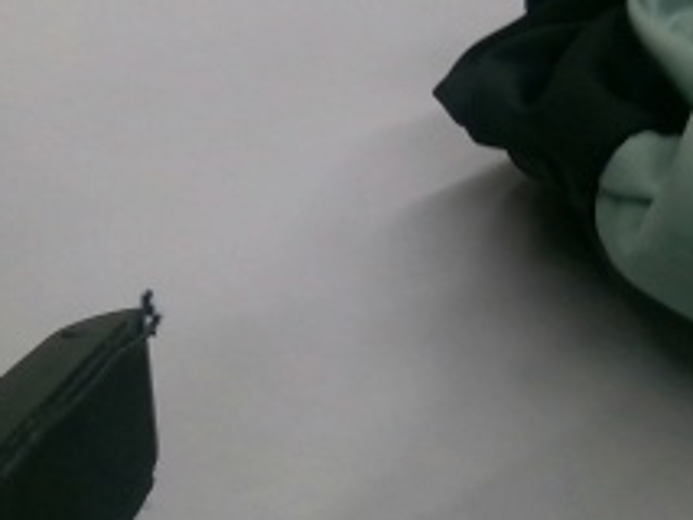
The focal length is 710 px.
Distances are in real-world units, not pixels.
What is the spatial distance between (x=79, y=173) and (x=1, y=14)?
11.2 centimetres

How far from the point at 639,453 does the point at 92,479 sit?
0.111m

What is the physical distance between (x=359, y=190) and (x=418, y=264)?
0.109ft

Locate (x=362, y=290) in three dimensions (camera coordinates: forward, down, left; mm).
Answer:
(176, 8, -4)

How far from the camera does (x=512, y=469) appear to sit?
14.1cm

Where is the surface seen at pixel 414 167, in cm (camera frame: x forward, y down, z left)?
(21.1, -2.7, -2.0)

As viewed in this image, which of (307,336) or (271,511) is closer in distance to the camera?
(271,511)

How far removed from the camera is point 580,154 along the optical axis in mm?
147

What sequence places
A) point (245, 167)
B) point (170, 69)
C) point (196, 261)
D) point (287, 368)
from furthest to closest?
point (170, 69) → point (245, 167) → point (196, 261) → point (287, 368)

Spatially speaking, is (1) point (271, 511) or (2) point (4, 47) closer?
(1) point (271, 511)

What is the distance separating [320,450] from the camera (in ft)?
0.474

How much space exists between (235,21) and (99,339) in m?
0.215

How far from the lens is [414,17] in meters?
0.276

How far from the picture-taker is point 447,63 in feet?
0.826

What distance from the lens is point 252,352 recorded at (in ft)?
0.533

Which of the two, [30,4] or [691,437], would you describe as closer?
[691,437]

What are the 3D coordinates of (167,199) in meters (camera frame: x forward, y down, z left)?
(0.201, -0.017, 0.050)

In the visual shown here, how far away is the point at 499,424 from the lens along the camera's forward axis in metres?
0.148

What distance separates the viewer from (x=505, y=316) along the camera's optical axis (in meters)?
0.170

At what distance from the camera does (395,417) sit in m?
0.150

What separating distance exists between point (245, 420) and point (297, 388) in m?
0.014

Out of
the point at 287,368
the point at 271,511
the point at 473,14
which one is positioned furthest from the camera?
the point at 473,14
